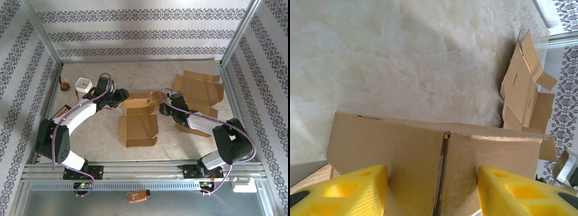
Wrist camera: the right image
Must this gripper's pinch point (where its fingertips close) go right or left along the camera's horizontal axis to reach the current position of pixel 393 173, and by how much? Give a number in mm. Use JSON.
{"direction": "left", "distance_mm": 21}

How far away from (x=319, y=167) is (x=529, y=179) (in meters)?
0.188

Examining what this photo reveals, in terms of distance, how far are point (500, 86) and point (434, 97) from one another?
0.219 meters

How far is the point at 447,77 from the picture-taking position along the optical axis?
11.44 inches

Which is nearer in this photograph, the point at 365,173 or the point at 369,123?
the point at 365,173

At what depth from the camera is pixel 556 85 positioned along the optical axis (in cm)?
66.5

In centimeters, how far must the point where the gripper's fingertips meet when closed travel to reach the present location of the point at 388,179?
2.3

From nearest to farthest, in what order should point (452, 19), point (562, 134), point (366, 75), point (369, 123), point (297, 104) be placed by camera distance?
point (369, 123)
point (297, 104)
point (366, 75)
point (452, 19)
point (562, 134)

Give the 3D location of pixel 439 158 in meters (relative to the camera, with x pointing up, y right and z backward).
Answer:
(-0.021, 0.004, -0.075)

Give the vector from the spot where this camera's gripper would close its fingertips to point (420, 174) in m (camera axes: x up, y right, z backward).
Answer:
(0.005, -0.005, 0.013)

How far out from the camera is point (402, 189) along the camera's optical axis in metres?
0.087

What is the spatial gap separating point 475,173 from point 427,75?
191 mm

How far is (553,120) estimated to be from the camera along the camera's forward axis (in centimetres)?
65.1

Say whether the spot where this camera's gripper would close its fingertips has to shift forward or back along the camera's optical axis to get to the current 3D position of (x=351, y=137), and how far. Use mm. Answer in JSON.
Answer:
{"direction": "forward", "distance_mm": 44}

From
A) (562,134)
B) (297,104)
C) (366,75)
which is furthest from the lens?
(562,134)

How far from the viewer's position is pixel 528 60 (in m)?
0.508

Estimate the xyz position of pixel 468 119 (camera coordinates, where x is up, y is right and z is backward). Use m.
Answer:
(-0.019, 0.071, -0.343)

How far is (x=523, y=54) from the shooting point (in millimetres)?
480

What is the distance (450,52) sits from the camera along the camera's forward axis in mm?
287

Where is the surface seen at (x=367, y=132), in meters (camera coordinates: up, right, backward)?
(-0.015, -0.044, -0.121)

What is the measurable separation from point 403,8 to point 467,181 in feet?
0.712

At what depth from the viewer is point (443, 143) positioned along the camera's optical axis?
0.076 meters

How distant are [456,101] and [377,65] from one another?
155mm

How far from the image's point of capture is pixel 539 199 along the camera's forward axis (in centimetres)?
6.0

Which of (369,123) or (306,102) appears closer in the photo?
(369,123)

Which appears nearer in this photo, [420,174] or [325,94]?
[420,174]

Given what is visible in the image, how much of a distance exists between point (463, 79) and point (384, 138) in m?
0.242
